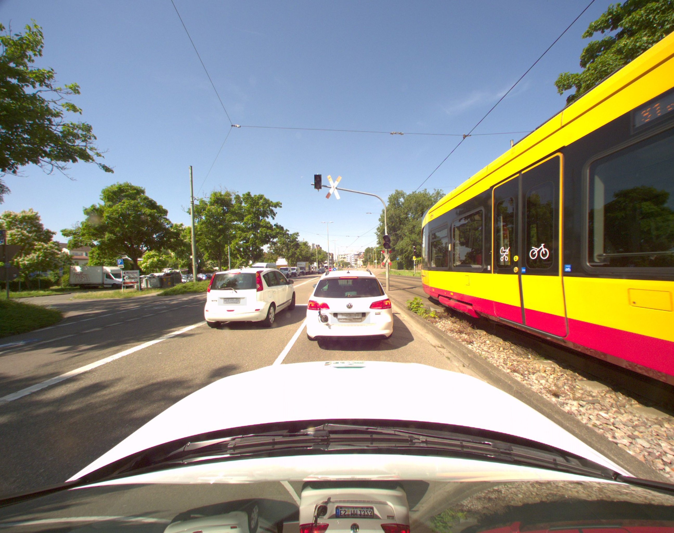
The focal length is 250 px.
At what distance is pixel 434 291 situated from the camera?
788cm

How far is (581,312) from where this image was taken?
294cm

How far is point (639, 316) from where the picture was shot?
7.71 ft

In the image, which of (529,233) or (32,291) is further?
(32,291)

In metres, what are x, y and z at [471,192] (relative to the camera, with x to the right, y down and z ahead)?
(2.82, -1.54, 5.46)

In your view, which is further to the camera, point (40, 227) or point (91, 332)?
point (40, 227)

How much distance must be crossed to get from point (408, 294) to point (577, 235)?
6.58 metres

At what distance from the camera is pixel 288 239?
5641cm

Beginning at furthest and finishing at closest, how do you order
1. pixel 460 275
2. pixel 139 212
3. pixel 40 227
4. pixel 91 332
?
pixel 40 227 > pixel 139 212 > pixel 91 332 > pixel 460 275

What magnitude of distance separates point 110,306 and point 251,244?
20201 millimetres

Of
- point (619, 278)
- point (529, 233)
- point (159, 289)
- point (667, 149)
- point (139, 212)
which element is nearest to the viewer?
point (667, 149)

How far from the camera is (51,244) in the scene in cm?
2948

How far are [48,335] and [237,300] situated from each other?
5750 mm

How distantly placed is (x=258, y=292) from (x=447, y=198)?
17.9 ft

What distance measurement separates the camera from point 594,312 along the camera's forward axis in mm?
2796

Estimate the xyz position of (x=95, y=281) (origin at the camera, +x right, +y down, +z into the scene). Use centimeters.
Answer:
(-3326, 219, 3403)

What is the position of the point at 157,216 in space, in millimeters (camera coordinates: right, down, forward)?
(-16862, -4380, 23092)

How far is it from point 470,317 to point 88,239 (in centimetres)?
2685

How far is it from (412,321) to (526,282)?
132 inches

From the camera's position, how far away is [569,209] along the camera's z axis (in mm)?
5733

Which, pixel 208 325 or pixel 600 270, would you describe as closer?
pixel 600 270

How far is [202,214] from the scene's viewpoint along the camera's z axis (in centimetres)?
2332

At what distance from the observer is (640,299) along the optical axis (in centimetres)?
234
